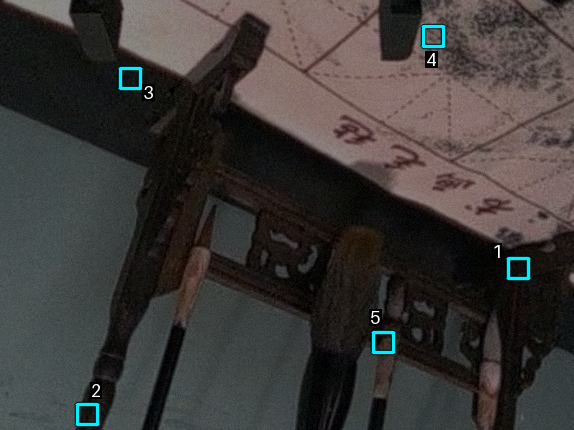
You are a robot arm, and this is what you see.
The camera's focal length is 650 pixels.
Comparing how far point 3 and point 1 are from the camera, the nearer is point 3.
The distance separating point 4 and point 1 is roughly 204 mm.
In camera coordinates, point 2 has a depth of 256 mm.
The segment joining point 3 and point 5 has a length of 199 mm.
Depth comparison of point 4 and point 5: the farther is point 5.
